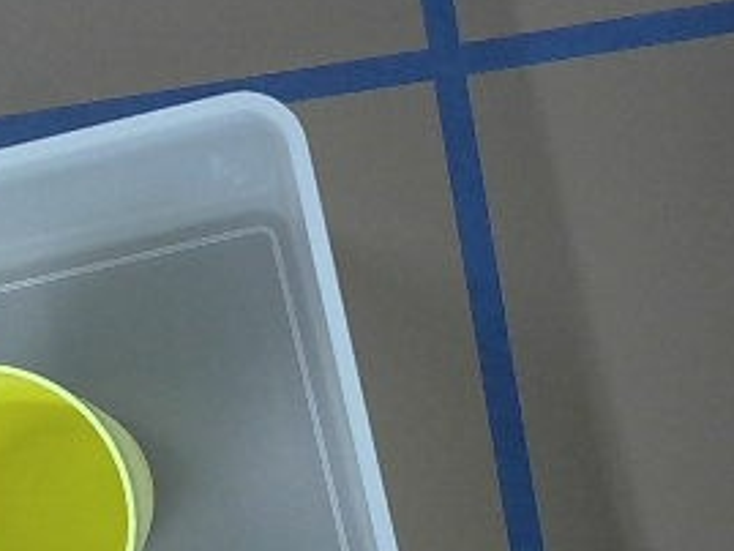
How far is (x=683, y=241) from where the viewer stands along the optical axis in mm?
396

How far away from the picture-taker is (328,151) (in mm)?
397

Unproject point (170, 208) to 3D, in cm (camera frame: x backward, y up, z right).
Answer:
(-37.4, 2.0, -5.8)

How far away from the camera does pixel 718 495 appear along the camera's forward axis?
0.389m

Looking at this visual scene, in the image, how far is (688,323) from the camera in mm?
393

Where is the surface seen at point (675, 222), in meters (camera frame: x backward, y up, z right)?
(-0.396, 0.016, 0.095)

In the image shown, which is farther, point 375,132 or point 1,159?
point 375,132

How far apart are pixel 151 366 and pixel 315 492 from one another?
64mm

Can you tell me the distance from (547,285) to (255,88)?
110 mm

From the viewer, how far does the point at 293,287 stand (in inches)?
15.41

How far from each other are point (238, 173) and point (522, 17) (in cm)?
11.3

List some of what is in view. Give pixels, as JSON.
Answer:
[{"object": "frosted bin", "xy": [350, 454]}]

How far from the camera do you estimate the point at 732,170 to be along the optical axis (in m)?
0.398

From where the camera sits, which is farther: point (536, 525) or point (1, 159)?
point (536, 525)

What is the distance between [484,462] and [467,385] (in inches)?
0.94

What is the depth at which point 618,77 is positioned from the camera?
40.1cm

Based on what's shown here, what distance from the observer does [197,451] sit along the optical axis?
38.7 cm
